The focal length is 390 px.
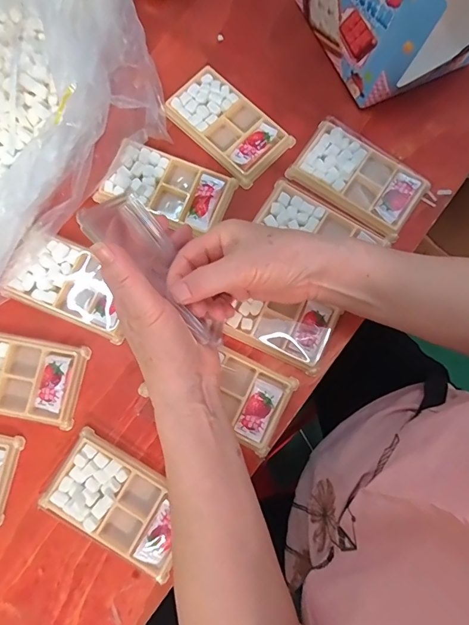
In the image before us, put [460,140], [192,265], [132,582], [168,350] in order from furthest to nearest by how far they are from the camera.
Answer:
[460,140] → [132,582] → [192,265] → [168,350]

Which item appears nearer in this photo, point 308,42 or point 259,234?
point 259,234

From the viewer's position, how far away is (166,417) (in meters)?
0.281

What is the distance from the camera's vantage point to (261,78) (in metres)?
0.465

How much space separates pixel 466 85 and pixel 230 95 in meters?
0.279

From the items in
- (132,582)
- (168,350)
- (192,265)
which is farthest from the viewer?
(132,582)

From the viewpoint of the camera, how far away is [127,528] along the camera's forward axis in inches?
14.50

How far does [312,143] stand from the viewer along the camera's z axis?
1.422ft

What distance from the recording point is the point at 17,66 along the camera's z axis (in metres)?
0.400

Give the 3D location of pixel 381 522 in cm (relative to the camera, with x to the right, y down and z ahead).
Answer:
(10.8, 15.4, 28.8)

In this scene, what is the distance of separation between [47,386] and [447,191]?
47.0cm

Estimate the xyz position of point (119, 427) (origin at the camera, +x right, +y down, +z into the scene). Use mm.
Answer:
(-114, 114, 390)

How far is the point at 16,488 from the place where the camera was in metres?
0.376

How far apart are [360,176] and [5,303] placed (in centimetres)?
40.1

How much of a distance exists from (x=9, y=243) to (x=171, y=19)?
338 millimetres

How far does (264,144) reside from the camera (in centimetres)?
42.6

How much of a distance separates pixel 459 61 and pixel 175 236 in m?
0.376

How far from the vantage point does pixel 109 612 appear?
0.356 metres

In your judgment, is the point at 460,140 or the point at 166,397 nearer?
the point at 166,397

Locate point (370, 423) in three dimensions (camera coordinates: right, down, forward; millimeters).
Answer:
(146, 119, 421)

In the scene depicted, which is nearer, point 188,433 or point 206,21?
point 188,433

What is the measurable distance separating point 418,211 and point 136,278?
326 millimetres

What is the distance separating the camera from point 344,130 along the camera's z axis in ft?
1.408
